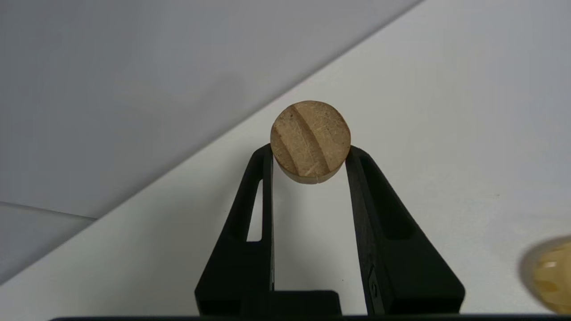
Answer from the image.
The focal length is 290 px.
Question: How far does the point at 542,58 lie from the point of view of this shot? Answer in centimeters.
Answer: 19.6 centimeters

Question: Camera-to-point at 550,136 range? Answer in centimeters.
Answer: 18.0 centimeters

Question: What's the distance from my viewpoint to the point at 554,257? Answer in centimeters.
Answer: 14.7 centimeters

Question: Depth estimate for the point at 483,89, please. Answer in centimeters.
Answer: 19.5 centimeters

